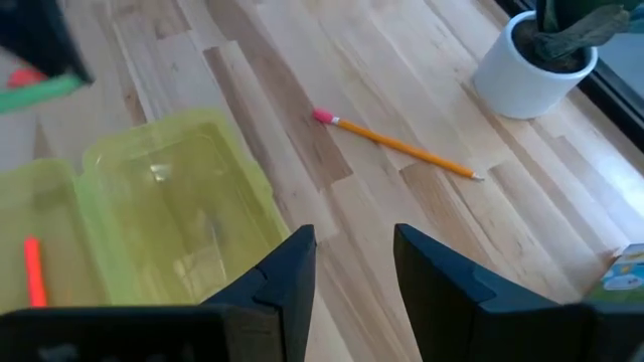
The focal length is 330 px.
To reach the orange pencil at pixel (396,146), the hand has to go right.
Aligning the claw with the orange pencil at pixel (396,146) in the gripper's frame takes 65 mm right and 36 mm down.
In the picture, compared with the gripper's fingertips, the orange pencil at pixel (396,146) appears higher.
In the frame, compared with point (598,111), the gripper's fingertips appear lower.
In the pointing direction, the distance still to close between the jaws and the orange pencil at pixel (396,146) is 263 mm.
